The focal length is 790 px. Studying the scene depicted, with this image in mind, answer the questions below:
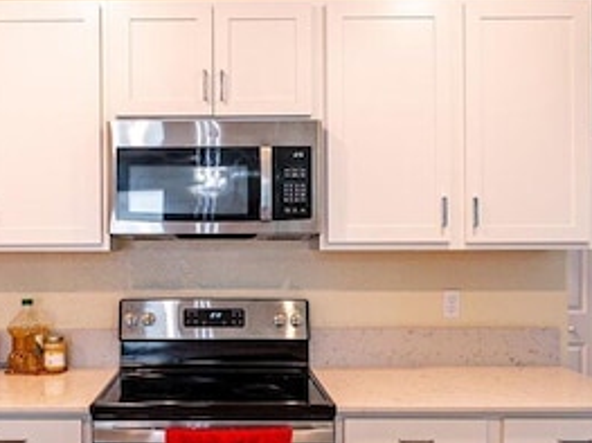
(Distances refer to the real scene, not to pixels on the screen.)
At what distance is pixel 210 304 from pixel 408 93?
41.4 inches

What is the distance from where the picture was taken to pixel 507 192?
302cm

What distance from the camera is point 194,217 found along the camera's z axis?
275cm

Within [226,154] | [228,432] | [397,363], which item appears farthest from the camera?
[397,363]

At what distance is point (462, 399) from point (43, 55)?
1827mm

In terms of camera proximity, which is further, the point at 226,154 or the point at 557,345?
the point at 557,345

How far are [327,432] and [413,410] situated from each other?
28 cm

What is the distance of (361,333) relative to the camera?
3242 millimetres

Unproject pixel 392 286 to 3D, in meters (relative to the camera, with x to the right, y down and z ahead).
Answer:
(0.37, 0.26, 3.30)

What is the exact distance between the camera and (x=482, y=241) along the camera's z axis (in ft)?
9.88

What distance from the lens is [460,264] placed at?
335 centimetres

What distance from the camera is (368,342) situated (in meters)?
3.24

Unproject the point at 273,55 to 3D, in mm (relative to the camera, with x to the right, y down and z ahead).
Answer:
(-89, -590, 2871)

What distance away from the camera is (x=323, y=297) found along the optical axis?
10.6 ft

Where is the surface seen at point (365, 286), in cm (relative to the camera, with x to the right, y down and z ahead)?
(26, 26, 327)

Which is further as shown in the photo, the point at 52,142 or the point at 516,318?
the point at 516,318

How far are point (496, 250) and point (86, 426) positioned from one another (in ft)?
5.83

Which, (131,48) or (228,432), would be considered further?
(131,48)

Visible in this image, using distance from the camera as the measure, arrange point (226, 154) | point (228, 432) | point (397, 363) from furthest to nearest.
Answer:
point (397, 363)
point (226, 154)
point (228, 432)

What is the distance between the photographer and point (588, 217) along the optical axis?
3071 mm

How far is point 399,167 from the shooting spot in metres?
2.95

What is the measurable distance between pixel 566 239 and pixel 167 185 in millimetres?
1424

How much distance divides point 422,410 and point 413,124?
3.31 ft
